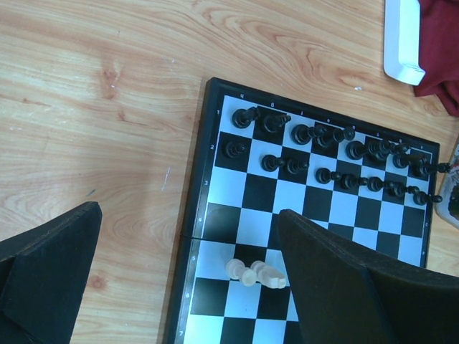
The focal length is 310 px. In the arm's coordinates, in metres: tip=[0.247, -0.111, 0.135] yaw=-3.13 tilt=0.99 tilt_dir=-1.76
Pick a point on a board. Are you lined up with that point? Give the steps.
Board: at (222, 312)
Spot straight below the gripper: (147, 207)
Offset right in the picture ≈ 0.067 m
Offset up in the picture ≈ -0.089 m
Picture right, in the arm's axes = (cos(yaw), sin(yaw)) = (cos(-3.13), sin(-3.13)) = (-1.000, -0.012)
Picture up, in the arm's axes = (-sin(yaw), cos(yaw)) = (0.012, -1.000)
Move = offset right × picture right + offset up × picture up = 0.067 × (-1.000, -0.012) + (-0.089) × (0.012, -1.000) = (-0.068, 0.088) m
New position = tip + move = (0.247, -0.111) + (-0.068, 0.088) = (0.179, -0.023) m
Length of the move = √((-0.068)² + 0.088²) = 0.111 m
Lined up (within 0.02 m)? 0.111 ≥ 0.02, so no
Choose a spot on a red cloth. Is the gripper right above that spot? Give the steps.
Red cloth: at (452, 18)
Spot straight below the gripper: (147, 207)
Offset right in the picture ≈ 0.313 m
Offset up in the picture ≈ 0.208 m
Picture right, in the arm's axes = (cos(yaw), sin(yaw)) = (cos(-3.13), sin(-3.13)) = (-1.000, -0.012)
Picture up, in the arm's axes = (-sin(yaw), cos(yaw)) = (0.012, -1.000)
Move = offset right × picture right + offset up × picture up = 0.313 × (-1.000, -0.012) + 0.208 × (0.012, -1.000) = (-0.311, -0.212) m
New position = tip + move = (0.247, -0.111) + (-0.311, -0.212) = (-0.064, -0.323) m
Length of the move = √((-0.311)² + (-0.212)²) = 0.376 m
Lined up (within 0.02 m)? 0.376 ≥ 0.02, so no
